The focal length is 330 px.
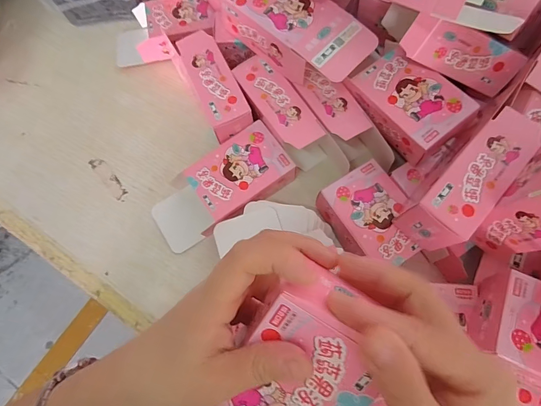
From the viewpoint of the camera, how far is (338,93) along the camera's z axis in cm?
35.2

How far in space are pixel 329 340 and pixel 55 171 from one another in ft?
1.350

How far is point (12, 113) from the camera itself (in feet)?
1.521

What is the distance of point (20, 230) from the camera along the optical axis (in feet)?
1.355

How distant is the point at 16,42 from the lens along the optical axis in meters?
0.502

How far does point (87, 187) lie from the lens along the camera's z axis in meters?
0.420

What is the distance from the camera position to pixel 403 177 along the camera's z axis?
344 millimetres

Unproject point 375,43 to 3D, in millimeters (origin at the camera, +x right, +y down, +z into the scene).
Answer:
(102, -156, 318)

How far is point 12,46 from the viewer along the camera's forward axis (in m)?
0.501

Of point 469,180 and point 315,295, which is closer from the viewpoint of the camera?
point 315,295

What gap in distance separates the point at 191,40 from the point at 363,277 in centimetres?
33.6

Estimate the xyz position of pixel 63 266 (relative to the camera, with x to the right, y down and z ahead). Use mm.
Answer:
(-236, 72, 394)

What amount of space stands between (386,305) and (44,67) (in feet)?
1.789

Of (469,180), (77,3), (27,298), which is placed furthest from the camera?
(27,298)

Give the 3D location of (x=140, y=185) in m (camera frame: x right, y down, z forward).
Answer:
(-0.160, -0.022, 0.421)

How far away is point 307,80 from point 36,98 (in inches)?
14.89

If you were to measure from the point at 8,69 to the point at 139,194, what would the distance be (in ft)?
0.936

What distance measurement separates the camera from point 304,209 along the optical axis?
0.355 m

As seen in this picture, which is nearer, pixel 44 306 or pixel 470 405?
pixel 470 405

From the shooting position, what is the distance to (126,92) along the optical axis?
1.502ft

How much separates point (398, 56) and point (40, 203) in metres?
0.448

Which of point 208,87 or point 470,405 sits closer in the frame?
point 470,405

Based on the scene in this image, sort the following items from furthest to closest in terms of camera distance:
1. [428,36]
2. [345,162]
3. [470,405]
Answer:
1. [345,162]
2. [428,36]
3. [470,405]
